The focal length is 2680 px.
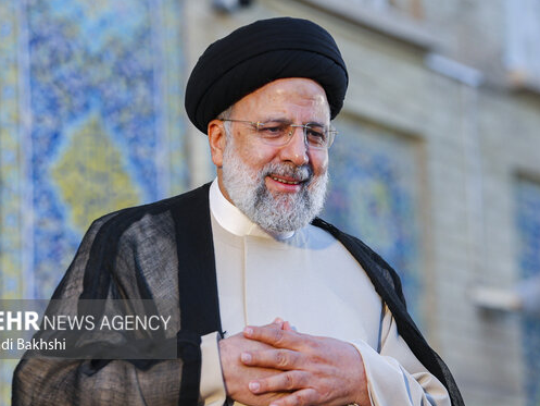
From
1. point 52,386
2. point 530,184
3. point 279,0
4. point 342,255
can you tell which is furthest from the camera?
point 530,184

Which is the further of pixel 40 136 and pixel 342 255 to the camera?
pixel 40 136

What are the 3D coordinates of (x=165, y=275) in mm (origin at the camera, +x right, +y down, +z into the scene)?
(-243, 170, 6265)

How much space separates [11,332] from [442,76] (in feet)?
23.3

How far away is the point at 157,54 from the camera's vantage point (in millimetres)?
15124

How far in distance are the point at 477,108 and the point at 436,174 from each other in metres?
1.02

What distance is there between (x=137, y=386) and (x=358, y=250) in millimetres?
1311

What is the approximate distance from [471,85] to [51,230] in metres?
6.60

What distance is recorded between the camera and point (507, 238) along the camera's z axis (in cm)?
1954

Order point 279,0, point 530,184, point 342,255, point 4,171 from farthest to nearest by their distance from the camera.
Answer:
point 530,184 > point 279,0 > point 4,171 > point 342,255

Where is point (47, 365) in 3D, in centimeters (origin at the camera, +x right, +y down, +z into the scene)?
(-49, 36, 596)

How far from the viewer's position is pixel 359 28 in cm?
1774

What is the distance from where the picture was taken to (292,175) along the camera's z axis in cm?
661

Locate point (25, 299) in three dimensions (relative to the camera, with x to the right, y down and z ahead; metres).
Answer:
(-1.18, 0.47, 12.94)

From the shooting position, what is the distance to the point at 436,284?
59.8ft

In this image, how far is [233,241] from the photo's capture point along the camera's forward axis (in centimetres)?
678

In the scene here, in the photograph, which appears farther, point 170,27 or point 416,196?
point 416,196

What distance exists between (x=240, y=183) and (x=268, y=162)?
0.11 meters

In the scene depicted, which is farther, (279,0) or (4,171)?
(279,0)

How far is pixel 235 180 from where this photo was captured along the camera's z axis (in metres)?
6.70

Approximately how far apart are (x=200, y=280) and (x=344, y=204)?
1071 cm

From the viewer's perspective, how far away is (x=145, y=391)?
5855 millimetres

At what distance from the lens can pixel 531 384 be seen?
19.5 meters
